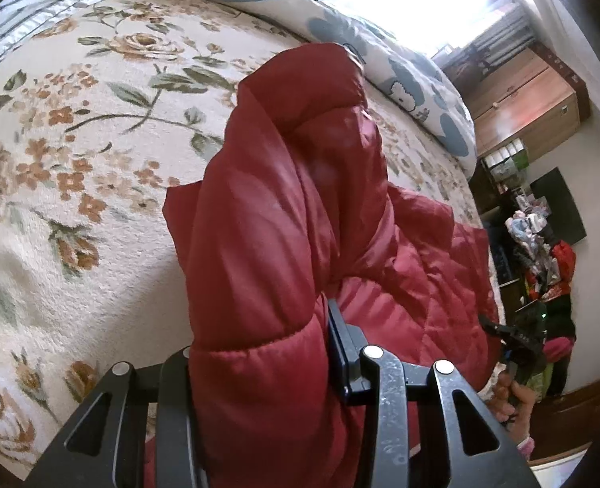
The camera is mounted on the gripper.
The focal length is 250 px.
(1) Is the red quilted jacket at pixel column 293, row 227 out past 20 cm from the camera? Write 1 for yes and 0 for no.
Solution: 0
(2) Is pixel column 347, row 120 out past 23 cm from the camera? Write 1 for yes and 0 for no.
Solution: 0
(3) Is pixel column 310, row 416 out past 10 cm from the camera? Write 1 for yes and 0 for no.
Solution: 0
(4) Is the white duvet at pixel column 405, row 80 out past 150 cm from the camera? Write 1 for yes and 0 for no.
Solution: 0
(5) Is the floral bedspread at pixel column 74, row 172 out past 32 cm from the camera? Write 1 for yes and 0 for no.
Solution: 0
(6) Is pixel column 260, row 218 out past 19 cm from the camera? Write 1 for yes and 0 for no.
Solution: 0
